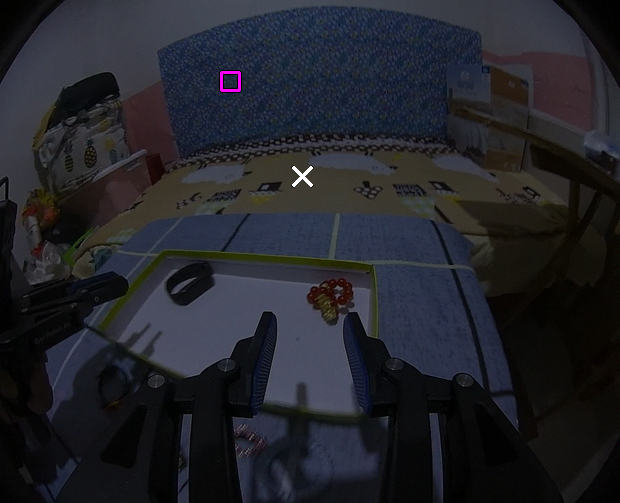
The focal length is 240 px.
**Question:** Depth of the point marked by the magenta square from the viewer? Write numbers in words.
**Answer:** one thousand twenty-one millimetres

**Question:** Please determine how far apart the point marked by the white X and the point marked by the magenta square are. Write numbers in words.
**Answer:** eight hundred eighty-three millimetres

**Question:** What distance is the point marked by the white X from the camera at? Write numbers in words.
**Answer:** seven hundred sixty-four millimetres

